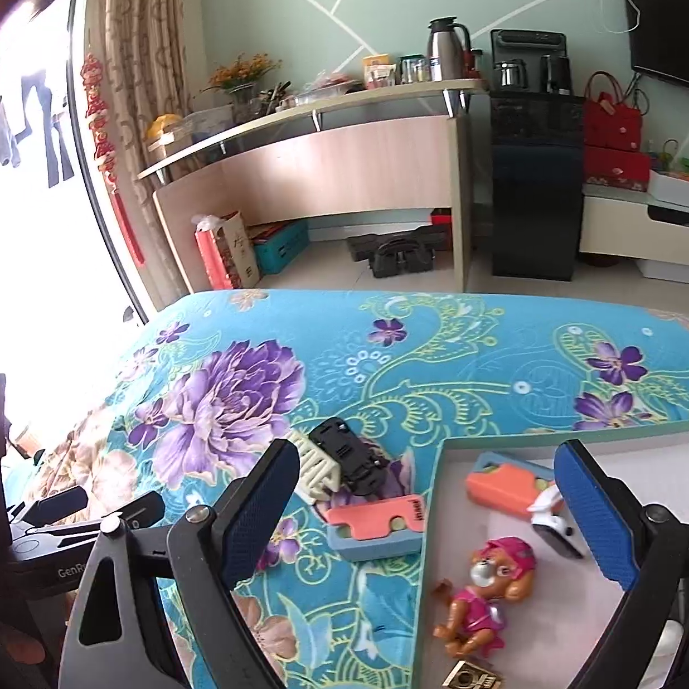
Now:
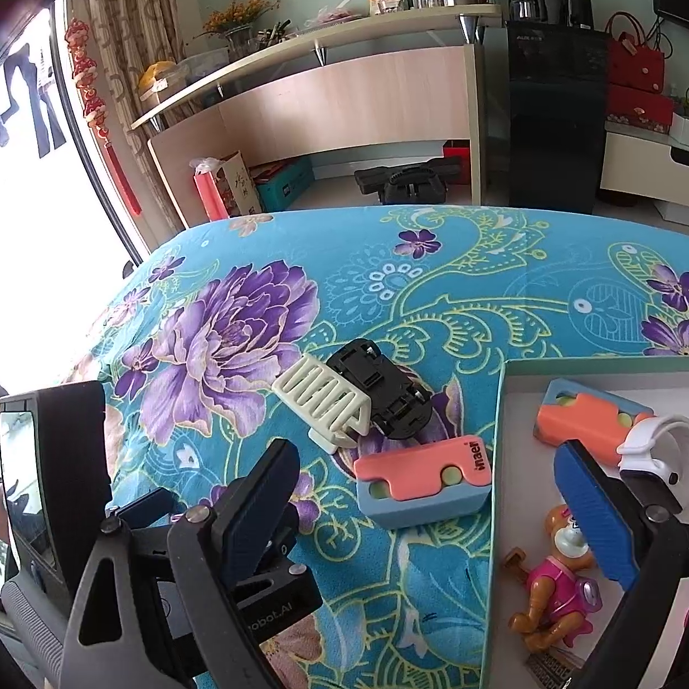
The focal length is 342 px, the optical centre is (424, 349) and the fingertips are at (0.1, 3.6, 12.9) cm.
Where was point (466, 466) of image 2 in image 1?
[408, 517]
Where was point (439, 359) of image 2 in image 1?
[398, 434]
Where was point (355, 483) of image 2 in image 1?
[327, 526]
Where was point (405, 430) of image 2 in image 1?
[366, 488]
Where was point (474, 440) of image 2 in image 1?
[416, 498]
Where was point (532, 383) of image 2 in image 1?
[467, 454]
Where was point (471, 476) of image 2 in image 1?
[413, 524]
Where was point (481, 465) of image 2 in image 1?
[420, 517]
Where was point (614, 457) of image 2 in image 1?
[525, 513]
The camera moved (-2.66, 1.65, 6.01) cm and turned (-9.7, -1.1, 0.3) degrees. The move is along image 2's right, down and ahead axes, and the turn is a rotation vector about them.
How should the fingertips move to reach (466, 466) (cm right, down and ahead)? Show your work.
Match in image 1: (408, 517)
Lens distortion: too large to triangulate
Depth ≈ 16.4 cm
Right of the camera ≈ 2.1 cm
Down from the camera ≈ 5.9 cm
Offset = (right, down, depth) - fingertips = (2.1, 5.9, 16.4) - (0.1, 3.6, 12.9) = (2.0, 2.3, 3.5) cm
Between the fingers? no
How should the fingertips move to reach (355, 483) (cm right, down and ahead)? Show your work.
Match in image 1: (327, 526)
Lens distortion: too large to triangulate
Depth ≈ 18.2 cm
Right of the camera ≈ -3.9 cm
Down from the camera ≈ 7.6 cm
Offset = (right, down, depth) - fingertips = (-3.9, 7.6, 18.2) - (0.1, 3.6, 12.9) = (-4.0, 4.0, 5.3) cm
Between the fingers? no
